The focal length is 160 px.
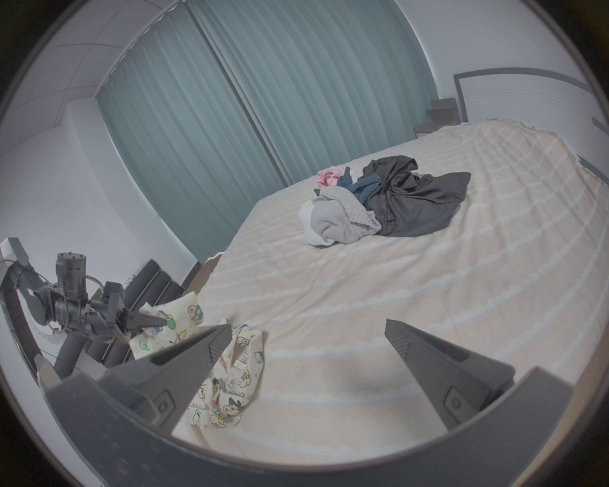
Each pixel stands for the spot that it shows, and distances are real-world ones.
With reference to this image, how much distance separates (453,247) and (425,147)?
0.861 meters

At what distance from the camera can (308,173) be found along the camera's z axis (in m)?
1.467

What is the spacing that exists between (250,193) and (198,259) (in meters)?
1.310

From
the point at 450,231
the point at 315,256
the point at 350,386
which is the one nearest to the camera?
the point at 350,386

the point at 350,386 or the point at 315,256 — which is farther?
the point at 315,256

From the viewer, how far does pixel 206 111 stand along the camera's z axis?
3.586 ft

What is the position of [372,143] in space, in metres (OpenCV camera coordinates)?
(0.623, -0.913, 1.289)

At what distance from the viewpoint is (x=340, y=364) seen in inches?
8.44

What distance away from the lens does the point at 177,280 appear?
1.687 meters

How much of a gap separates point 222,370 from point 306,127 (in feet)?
5.198

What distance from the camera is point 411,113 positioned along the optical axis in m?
1.126

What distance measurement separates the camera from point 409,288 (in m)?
0.260

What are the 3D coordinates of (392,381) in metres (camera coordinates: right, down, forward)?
(0.119, 0.185, 0.164)

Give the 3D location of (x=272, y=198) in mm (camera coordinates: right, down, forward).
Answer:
(-241, -344, 1225)

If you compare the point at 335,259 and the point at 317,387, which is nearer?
the point at 317,387

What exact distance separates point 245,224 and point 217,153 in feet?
3.039

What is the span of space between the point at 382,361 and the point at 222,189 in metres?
1.830

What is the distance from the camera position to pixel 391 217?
0.390m

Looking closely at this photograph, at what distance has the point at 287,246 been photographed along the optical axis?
1.839 feet

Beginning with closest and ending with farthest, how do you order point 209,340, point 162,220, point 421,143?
1. point 209,340
2. point 421,143
3. point 162,220

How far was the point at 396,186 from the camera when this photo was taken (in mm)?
392

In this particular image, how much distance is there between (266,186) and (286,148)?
419 millimetres

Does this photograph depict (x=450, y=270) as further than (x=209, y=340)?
Yes
